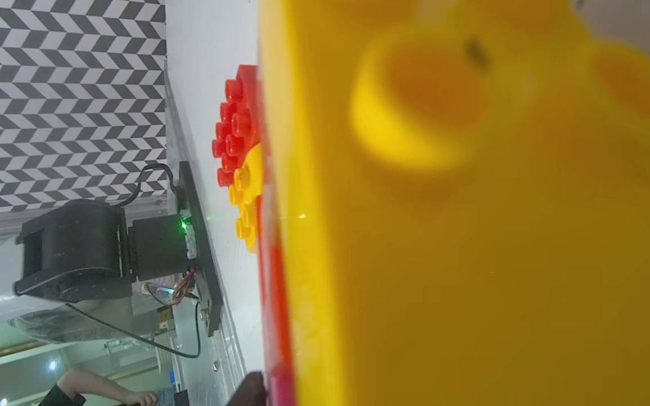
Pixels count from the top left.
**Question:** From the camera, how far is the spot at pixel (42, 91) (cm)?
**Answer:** Its depth is about 53.5cm.

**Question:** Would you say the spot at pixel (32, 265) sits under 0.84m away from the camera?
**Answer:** yes

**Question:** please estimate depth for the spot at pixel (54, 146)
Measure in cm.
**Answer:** Estimated at 60.3cm.

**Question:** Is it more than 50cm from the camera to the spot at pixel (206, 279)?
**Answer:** no

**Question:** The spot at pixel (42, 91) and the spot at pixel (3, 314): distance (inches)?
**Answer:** roughly 12.5in

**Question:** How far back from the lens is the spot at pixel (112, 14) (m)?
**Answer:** Maybe 0.496m.

